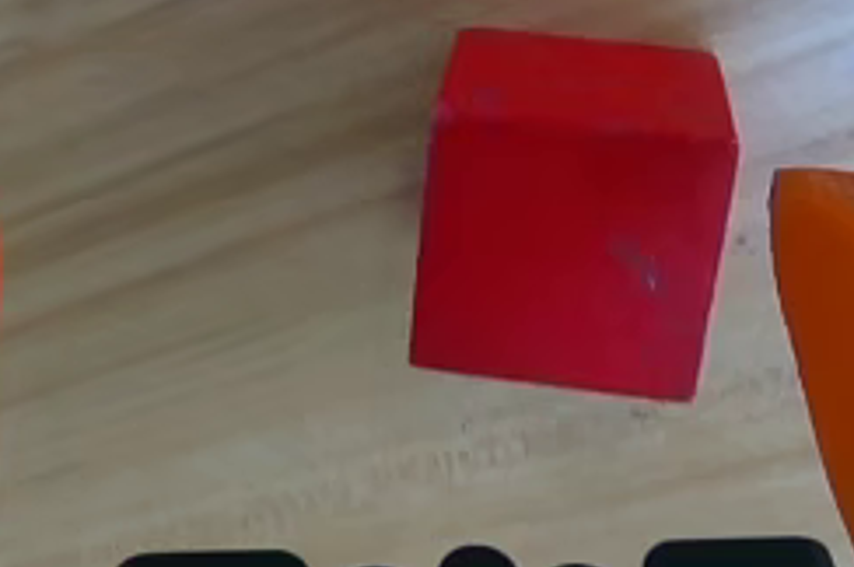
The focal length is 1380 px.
### the red cube how wide
4.0 centimetres

### distance camera the red cube
18.3 centimetres

